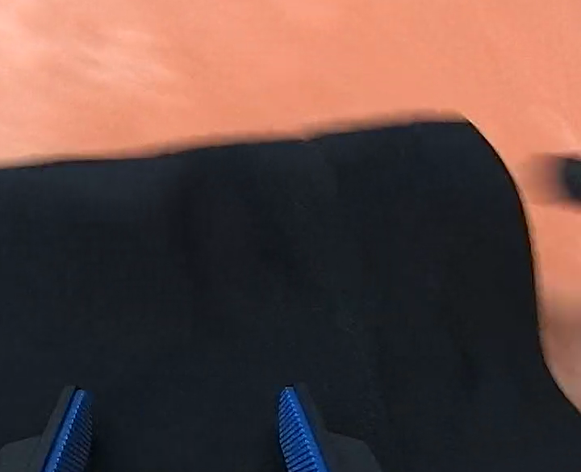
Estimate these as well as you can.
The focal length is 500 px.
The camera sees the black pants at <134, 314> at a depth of 15.5 centimeters.
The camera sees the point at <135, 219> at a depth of 16.8 centimeters.
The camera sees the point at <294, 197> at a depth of 18.4 centimeters.
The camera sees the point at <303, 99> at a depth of 26.0 centimeters.
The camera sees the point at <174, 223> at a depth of 17.0 centimeters.
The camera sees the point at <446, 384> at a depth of 17.3 centimeters.
